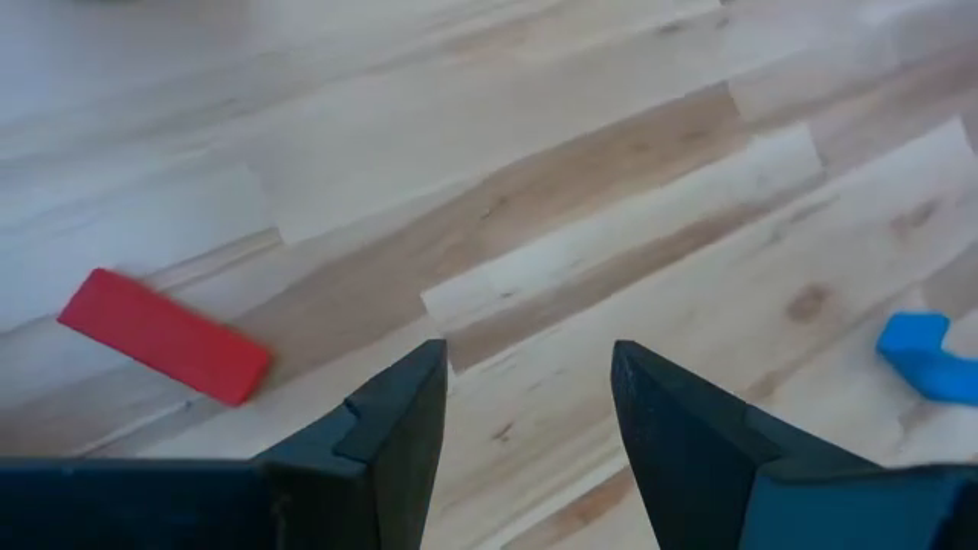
[request] What's the grasp width for the red bar at pixel 161,336? A rough figure will do.
[reply] 3 cm.
[request] closer one? the blue block at pixel 932,355 / the red bar at pixel 161,336
A) the blue block B) the red bar
[reply] B) the red bar
